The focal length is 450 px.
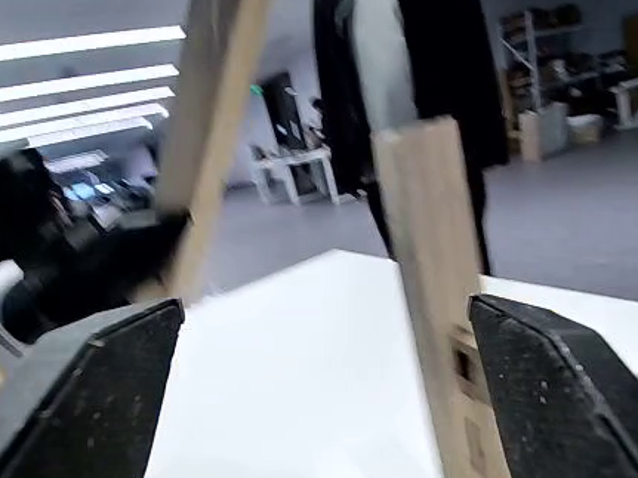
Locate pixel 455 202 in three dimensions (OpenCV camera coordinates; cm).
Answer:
(5.2, -1.4, 17.6)

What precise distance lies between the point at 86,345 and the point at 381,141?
0.438 ft

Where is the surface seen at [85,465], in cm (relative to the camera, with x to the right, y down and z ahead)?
(-3.3, 3.2, 6.0)

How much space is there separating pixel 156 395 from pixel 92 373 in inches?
0.95

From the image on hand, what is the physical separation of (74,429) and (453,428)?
0.169 meters

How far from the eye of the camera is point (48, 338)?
0.228ft

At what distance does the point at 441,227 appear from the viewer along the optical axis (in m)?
0.175

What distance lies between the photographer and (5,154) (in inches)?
8.72

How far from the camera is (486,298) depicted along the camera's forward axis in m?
0.095

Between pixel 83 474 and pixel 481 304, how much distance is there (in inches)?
3.07

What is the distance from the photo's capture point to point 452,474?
198 millimetres

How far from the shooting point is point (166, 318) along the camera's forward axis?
0.301 ft

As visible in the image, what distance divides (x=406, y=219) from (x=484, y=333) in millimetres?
85

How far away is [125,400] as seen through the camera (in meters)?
0.072

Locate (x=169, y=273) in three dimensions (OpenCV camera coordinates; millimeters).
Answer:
(-75, 17, 224)

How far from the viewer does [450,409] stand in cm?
18.7

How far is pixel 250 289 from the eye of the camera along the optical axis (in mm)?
922
